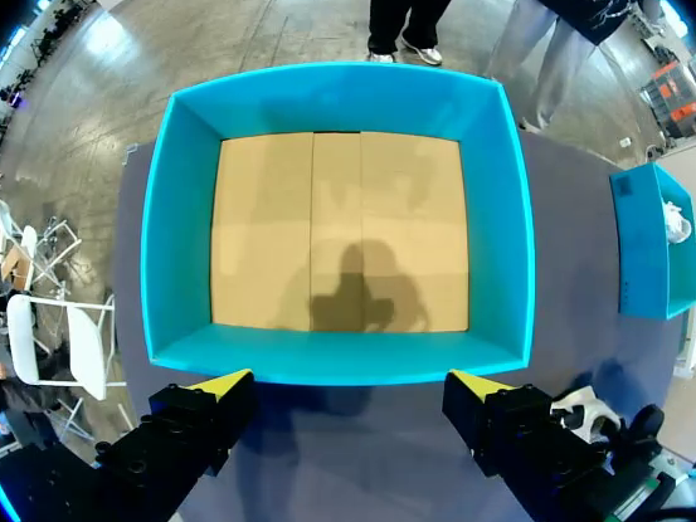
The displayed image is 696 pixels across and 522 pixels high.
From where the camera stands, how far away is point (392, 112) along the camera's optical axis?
0.294 metres

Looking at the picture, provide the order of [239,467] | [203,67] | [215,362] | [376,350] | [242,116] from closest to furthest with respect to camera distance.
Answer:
[215,362] → [376,350] → [242,116] → [239,467] → [203,67]

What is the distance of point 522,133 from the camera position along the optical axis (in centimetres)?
35.5

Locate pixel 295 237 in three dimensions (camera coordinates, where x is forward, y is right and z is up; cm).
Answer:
(33.9, -6.8, 3.1)

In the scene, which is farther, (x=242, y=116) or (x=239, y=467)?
(x=239, y=467)

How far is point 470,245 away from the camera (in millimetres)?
332

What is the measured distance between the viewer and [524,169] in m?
0.206

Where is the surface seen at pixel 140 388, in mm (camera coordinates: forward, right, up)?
(334, -383, -225)

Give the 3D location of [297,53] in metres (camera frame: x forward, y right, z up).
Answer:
(1.188, -0.296, 1.219)

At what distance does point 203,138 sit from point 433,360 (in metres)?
0.383

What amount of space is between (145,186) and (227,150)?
6.92 inches

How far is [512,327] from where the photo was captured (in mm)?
222

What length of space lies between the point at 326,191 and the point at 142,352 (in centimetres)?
40.7

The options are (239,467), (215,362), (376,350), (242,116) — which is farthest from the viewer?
(239,467)

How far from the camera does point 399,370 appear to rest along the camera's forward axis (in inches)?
8.33

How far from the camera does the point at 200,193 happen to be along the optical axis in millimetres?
305

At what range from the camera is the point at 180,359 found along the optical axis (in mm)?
204

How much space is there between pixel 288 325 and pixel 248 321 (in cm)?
5.7

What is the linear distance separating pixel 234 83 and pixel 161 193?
140 millimetres

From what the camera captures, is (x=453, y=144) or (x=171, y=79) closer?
(x=453, y=144)

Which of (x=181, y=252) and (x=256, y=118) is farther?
(x=256, y=118)

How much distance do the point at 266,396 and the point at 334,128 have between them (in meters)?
0.390

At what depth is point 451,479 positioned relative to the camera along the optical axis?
1.059ft
